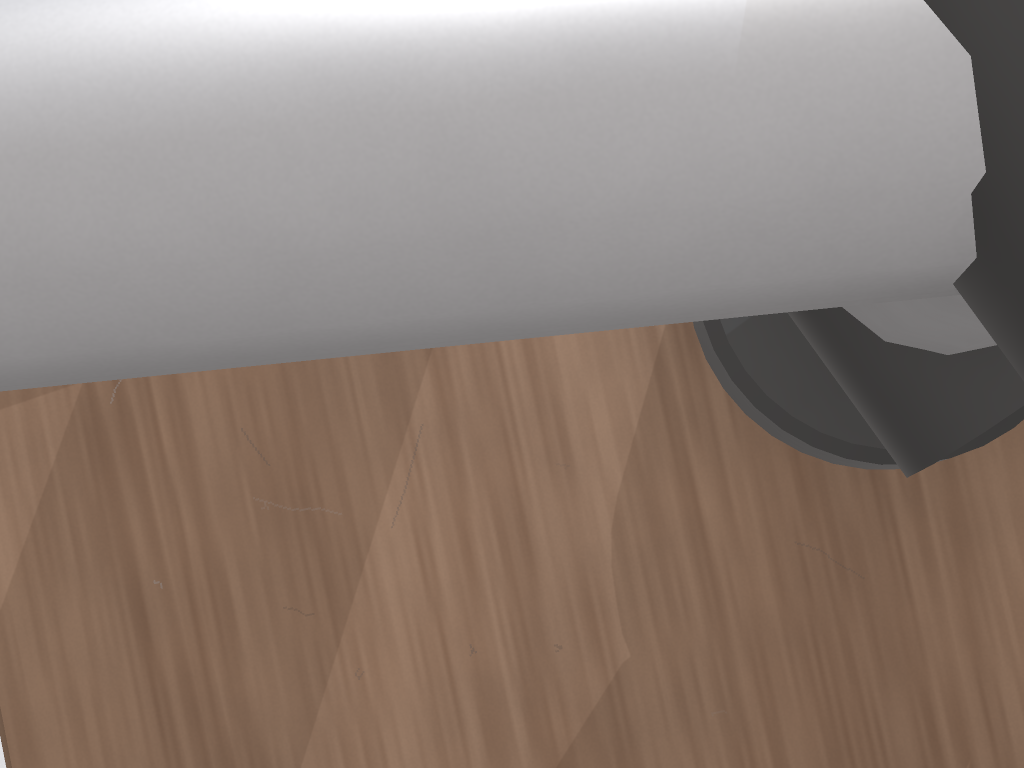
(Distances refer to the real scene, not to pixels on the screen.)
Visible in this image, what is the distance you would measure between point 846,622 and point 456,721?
0.366 feet

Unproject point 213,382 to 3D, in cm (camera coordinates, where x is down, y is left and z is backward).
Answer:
(0.0, 8.4, -70.2)

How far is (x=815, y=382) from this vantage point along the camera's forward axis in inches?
26.27

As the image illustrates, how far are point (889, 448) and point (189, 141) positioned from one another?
33.2cm

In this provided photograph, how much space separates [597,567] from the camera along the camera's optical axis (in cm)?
69.8

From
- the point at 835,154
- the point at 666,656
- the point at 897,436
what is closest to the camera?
the point at 835,154

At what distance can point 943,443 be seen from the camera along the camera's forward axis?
1.909 feet

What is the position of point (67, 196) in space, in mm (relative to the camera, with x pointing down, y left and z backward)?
(-23, 54, -304)

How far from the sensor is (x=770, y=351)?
26.30 inches

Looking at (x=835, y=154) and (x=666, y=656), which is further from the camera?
(x=666, y=656)

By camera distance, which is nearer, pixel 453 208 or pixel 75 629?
pixel 453 208

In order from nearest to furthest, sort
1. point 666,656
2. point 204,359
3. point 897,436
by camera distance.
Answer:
point 204,359
point 897,436
point 666,656

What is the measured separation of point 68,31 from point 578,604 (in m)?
0.41

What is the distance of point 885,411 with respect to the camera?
59.2 cm

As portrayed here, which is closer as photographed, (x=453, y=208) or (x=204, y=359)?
(x=453, y=208)

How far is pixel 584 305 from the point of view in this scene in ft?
1.03

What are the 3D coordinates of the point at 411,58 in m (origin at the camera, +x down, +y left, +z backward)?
(-0.039, 0.012, -0.297)

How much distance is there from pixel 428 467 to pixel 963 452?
0.15m

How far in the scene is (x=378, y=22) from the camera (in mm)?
298

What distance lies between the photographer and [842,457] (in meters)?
0.67

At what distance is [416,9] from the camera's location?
0.30 m

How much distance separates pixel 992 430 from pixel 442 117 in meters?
0.40

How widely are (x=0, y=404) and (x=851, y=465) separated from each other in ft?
0.78
